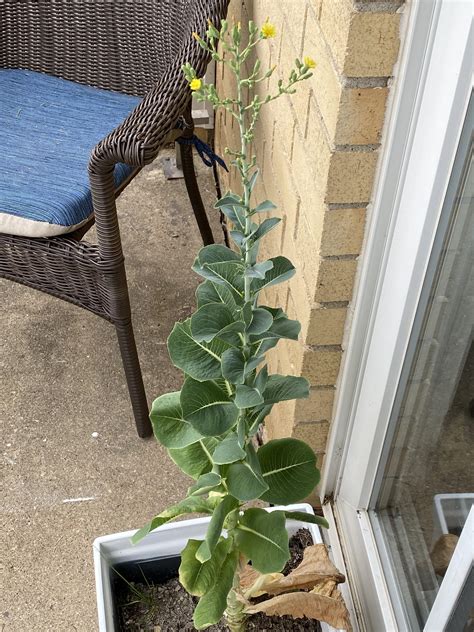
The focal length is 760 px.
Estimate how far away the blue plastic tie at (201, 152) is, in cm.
199.3
